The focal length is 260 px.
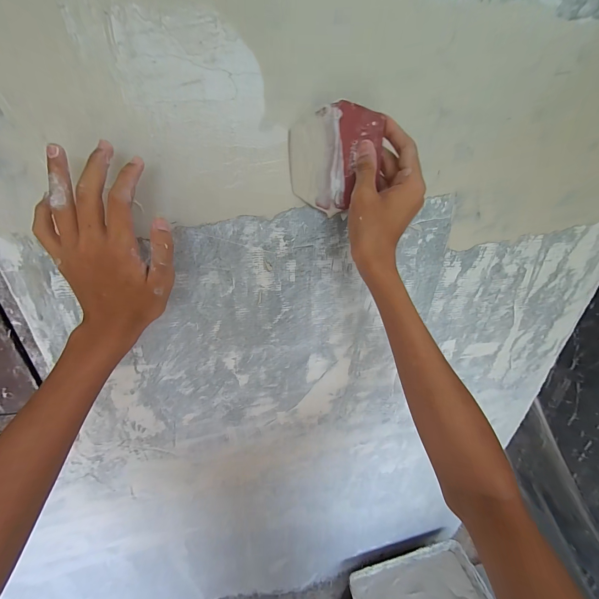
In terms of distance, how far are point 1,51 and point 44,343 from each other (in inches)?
10.76

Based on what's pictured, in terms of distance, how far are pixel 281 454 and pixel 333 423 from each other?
115 millimetres

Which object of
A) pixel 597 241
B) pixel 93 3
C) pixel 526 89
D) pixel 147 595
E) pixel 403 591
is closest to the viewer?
pixel 93 3

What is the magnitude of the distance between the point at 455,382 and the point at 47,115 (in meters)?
0.437

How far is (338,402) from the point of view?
0.470m

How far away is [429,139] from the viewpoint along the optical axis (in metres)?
0.309

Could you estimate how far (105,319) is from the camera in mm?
227

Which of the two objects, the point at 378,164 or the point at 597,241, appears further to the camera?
the point at 597,241

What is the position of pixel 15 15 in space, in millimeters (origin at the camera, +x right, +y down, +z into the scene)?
(-213, -213, 197)

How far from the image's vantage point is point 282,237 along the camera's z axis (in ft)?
1.051

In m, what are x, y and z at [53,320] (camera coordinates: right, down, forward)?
(-0.279, 0.024, 0.297)

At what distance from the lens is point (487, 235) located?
0.383 m

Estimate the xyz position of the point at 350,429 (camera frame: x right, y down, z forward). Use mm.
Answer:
(98, 253, 509)

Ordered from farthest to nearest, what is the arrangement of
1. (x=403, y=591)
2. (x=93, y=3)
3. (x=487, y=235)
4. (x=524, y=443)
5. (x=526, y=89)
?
(x=524, y=443) > (x=403, y=591) > (x=487, y=235) > (x=526, y=89) > (x=93, y=3)

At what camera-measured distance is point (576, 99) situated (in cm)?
32.4

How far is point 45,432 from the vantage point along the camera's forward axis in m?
0.189

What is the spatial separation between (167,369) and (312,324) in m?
0.211

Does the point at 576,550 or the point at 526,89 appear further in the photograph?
the point at 576,550

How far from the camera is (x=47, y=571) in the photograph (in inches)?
19.12

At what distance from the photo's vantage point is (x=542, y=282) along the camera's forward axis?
44.5cm

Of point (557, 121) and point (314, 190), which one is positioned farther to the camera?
point (557, 121)

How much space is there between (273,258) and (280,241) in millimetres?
23

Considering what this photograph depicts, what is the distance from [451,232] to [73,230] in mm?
430
